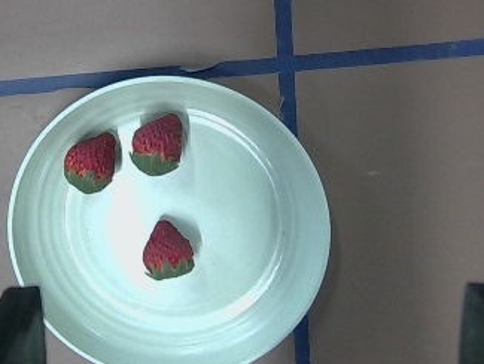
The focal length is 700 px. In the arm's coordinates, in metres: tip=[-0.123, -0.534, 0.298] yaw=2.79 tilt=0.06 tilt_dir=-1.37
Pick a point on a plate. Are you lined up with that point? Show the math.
Plate: pixel (264, 299)
Spot straight below the gripper: (243, 126)
Error right in the picture ≈ 0.012 m
Error up in the picture ≈ -0.115 m
Picture right, in the arm's axes = (cos(yaw), sin(yaw)) = (cos(2.79), sin(2.79)) = (-0.939, 0.344)
Picture up, in the arm's axes = (-sin(yaw), cos(yaw)) = (-0.344, -0.939)
Move = error right · picture right + error up · picture up = 0.012 · (-0.939, 0.344) + (-0.115) · (-0.344, -0.939) = (0.028, 0.112) m
Goal = tip + move = (-0.123, -0.534) + (0.028, 0.112) = (-0.095, -0.422) m
Distance to move = √(0.028² + 0.112²) = 0.115 m
Lined up (within 0.02 m)? 0.115 ≥ 0.02, so no
